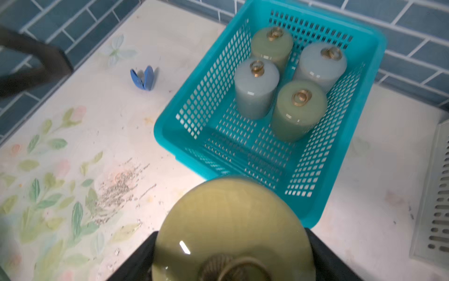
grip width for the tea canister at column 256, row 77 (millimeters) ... 73
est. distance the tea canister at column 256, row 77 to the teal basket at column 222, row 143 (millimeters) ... 142
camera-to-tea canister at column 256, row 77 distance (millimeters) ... 277
